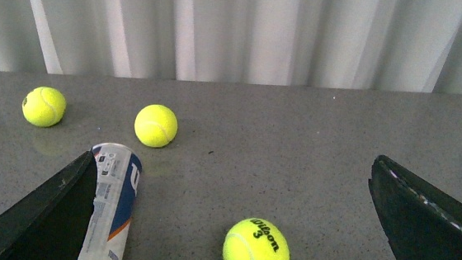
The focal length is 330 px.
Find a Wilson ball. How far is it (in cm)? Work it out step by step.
Pixel: (256, 250)
Opposite edges: (222, 250), (289, 250)
Apparent span = 289 - 222 = 67 px
Actual span ≈ 6.6 cm
Depth = focal length · actual span / apparent span = 330 · 6.6 / 67 = 32.5 cm
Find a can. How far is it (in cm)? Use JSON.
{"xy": [110, 204], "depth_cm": 35.0}
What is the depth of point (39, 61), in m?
0.761
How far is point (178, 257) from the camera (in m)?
0.367
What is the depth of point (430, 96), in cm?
68.2
